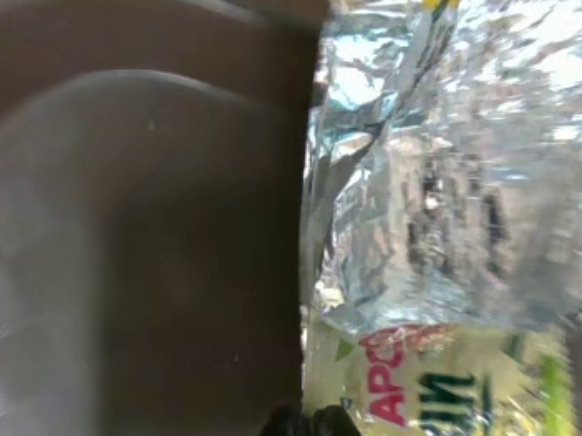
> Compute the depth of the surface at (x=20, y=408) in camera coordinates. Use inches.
About 3.9 inches
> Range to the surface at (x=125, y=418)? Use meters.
About 0.103 meters
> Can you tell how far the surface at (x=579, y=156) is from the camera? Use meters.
About 0.125 meters
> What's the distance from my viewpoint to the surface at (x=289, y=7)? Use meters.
About 0.109 meters
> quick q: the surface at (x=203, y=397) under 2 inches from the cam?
No
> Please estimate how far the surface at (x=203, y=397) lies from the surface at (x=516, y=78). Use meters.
About 0.098 meters
